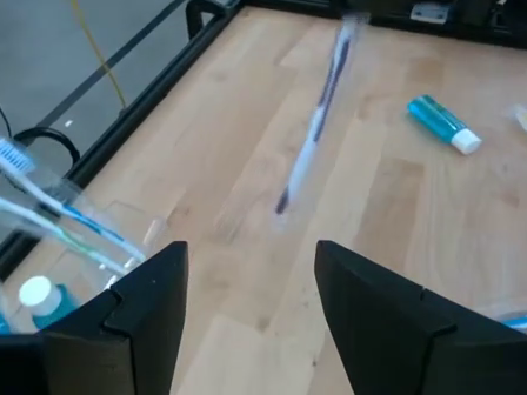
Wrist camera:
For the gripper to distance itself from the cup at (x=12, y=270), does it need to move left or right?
Right.
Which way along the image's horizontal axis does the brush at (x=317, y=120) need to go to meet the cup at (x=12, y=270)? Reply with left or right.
Left.
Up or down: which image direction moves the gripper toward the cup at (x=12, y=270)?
Down.
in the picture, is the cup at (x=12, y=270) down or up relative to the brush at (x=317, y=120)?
Down.
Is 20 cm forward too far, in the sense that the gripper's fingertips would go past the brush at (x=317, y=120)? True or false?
False.
